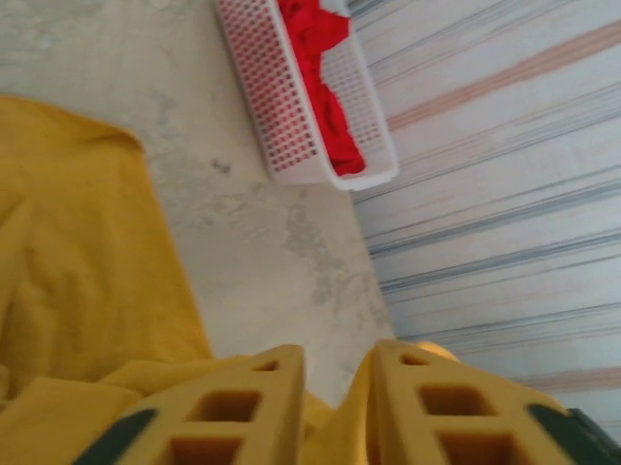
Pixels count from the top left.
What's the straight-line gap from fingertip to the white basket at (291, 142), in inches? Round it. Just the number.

17

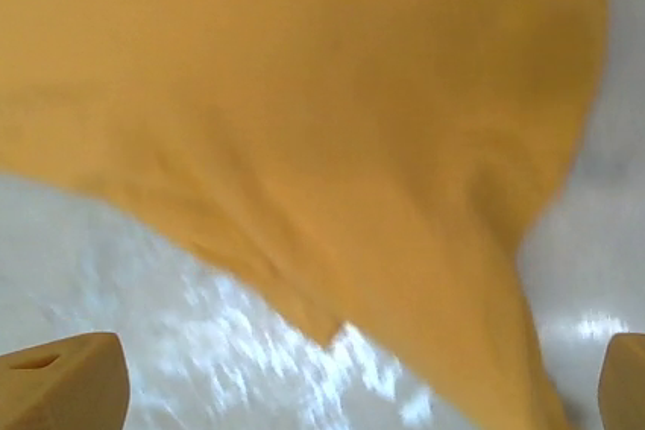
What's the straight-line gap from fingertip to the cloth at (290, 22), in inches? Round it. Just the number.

5

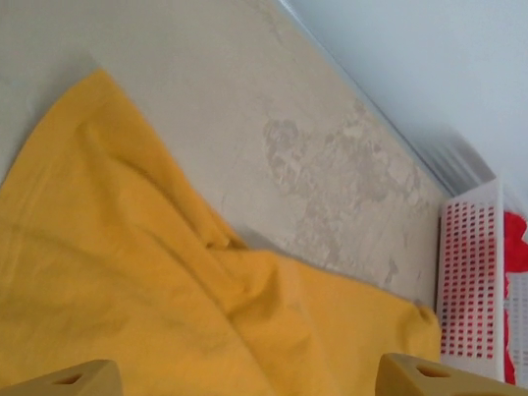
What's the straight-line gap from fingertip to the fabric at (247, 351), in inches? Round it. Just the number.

9

